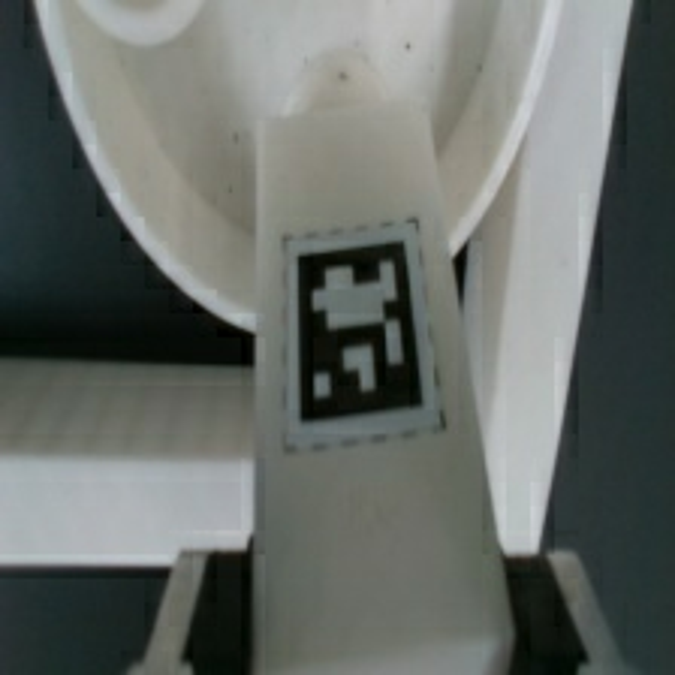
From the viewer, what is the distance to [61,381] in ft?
0.458

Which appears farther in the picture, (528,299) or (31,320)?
(31,320)

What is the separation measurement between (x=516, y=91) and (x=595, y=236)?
2.24 inches

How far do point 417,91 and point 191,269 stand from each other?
64 mm

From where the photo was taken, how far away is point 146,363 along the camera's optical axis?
0.149m

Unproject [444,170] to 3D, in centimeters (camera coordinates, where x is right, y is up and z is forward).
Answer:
(2.7, 2.4, 12.4)

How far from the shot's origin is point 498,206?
12.0cm

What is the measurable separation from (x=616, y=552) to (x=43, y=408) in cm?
19.5

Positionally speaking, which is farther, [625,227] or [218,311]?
[625,227]

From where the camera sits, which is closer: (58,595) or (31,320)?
(31,320)

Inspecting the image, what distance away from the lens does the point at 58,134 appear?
13.1cm

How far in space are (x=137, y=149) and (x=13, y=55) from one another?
4.3 cm

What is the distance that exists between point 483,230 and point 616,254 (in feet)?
0.171

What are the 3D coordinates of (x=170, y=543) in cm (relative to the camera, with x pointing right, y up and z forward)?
(-4.8, -3.3, 13.3)

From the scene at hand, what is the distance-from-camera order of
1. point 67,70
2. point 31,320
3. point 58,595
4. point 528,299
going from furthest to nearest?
point 58,595
point 31,320
point 528,299
point 67,70

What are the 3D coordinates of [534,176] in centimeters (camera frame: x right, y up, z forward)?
(4.5, 2.0, 11.1)

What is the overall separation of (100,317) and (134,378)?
0.048 ft

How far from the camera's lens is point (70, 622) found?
6.84 inches

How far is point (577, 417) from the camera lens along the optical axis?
0.164 meters

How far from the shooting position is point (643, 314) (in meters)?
0.155

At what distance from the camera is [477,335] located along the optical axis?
0.131 meters

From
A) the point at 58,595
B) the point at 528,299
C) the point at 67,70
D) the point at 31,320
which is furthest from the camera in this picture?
the point at 58,595

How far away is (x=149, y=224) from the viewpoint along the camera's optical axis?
109 millimetres
